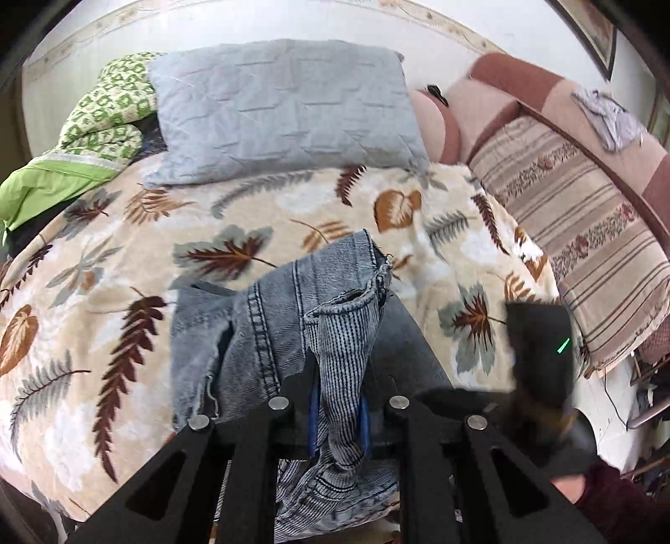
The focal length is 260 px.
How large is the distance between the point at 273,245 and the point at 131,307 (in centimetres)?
21.9

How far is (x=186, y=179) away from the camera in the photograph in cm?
40.9

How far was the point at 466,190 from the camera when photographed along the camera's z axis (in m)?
0.619

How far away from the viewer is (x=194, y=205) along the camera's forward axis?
395 millimetres

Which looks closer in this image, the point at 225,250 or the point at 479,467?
the point at 479,467

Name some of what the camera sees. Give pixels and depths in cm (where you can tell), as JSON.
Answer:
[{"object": "grey quilted pillow", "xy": [285, 113], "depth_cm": 43.3}, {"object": "striped sofa", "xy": [586, 217]}, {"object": "green patterned cover", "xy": [104, 113]}]

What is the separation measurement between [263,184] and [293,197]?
0.241ft

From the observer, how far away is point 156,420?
183 millimetres

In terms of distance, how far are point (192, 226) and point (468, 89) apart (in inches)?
43.41

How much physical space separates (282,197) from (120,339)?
352 mm

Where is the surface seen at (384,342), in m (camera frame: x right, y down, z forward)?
(0.052, 0.056, 0.258)

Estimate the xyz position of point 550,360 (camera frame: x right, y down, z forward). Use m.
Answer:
(0.105, 0.035, 0.088)

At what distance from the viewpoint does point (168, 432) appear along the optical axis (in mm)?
180

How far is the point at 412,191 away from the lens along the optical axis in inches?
20.87

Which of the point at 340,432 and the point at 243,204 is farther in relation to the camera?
the point at 243,204

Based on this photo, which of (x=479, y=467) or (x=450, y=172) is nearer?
(x=479, y=467)

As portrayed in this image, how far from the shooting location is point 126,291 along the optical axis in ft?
0.854

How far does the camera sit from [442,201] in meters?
0.545
